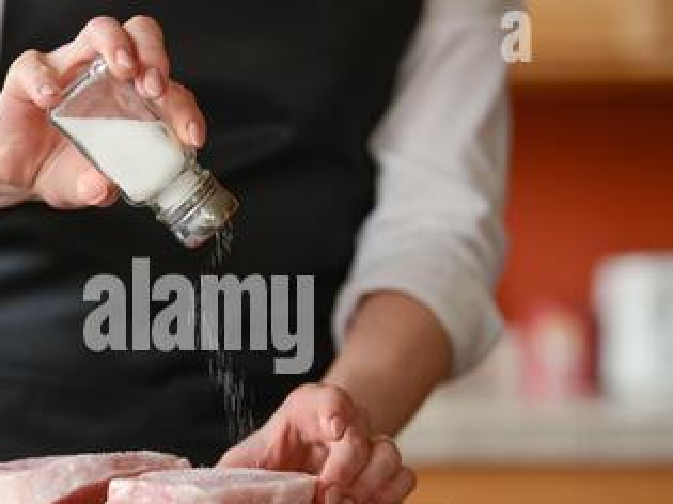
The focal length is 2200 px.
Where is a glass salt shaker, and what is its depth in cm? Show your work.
Pixel: (142, 154)
Edges: (71, 84), (221, 229)
Size in the image = sqrt((221 - 71)^2 + (229 - 84)^2) = 209 px
Actual size: about 10.6 cm
Depth = focal length * actual size / size in the image = 2200 * 10.6 / 209 = 111.6 cm
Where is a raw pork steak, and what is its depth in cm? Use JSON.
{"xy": [48, 485], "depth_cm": 114.8}
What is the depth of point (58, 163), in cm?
117.8
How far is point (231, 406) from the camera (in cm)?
144.2
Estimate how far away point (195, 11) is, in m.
1.409
